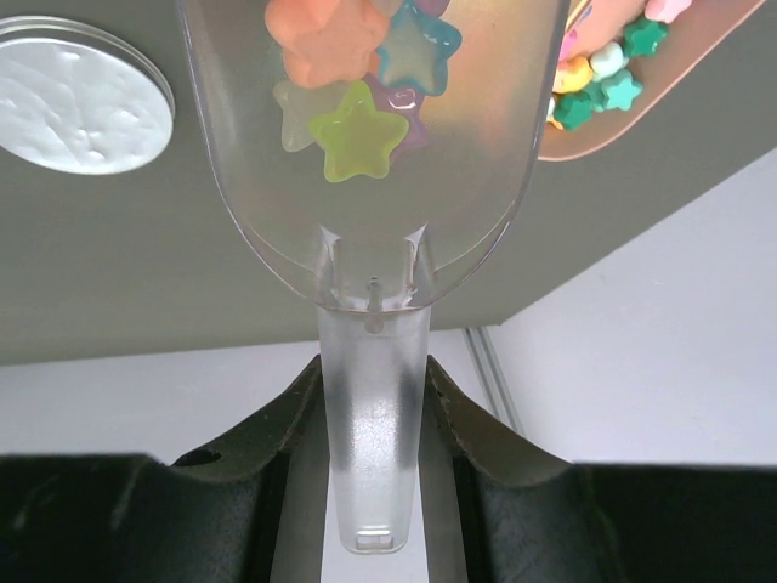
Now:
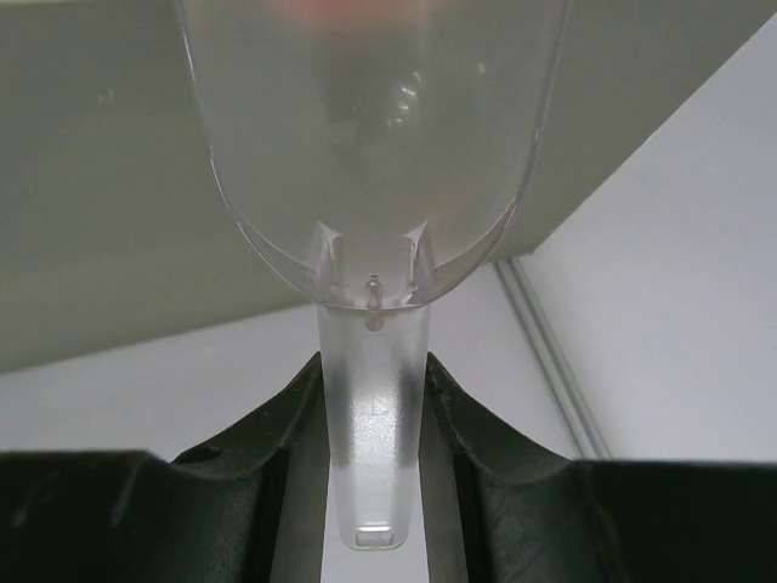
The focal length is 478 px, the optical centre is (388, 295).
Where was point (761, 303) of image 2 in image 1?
[685, 383]
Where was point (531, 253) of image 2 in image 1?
[499, 325]
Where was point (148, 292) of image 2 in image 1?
[219, 307]
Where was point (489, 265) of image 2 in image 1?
[461, 329]
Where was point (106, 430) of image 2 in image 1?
[117, 435]
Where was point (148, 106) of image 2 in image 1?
hidden
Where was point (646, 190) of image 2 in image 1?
[606, 289]
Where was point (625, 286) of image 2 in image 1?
[580, 361]
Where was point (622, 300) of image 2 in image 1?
[576, 372]
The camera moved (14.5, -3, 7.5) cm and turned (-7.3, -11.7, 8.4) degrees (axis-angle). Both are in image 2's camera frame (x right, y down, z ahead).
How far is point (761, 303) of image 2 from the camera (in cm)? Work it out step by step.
Same point in image 1: (685, 383)
Lens distortion: small
Without the rotation = (685, 383) rotated by (7.3, 11.7, -8.4) degrees = (845, 272)
Disparity in x = 845 − 761 = 84 px
Pixels from centre = 845 − 388 = 457 px
Depth = (focal length × move right − pixels from centre × move ahead) ÷ disparity = (478 × 14.5 − 457 × 7.5) ÷ 84 = (6931 − 3427.5) ÷ 84 = 3503.5 ÷ 84 = 41.7 cm
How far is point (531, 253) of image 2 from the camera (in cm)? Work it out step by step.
Same point in image 1: (499, 325)
Lens distortion: small
Without the rotation = (499, 325) rotated by (7.3, 11.7, -8.4) degrees = (608, 239)
Disparity in x = 608 − 531 = 77 px
Pixels from centre = 608 − 388 = 220 px
Depth = (focal length × move right − pixels from centre × move ahead) ÷ disparity = (478 × 14.5 − 220 × 7.5) ÷ 77 = (6931 − 1650) ÷ 77 = 5281 ÷ 77 = 68.6 cm
